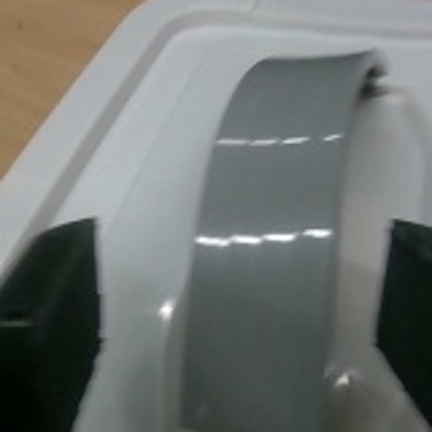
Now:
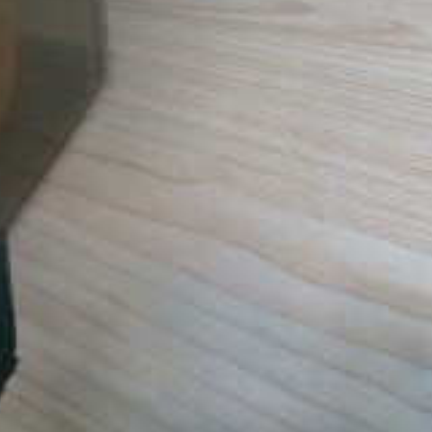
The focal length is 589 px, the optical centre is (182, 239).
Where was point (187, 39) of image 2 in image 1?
out of view
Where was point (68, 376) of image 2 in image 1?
out of view
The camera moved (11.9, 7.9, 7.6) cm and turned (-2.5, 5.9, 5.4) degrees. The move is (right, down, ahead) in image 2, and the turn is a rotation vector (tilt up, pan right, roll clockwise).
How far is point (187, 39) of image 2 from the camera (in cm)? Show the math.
Same point in image 1: out of view, so can't triangulate
Estimated depth ≈ 20.7 cm
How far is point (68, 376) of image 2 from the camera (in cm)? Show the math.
Same point in image 1: out of view, so can't triangulate
Estimated depth ≈ 13.2 cm
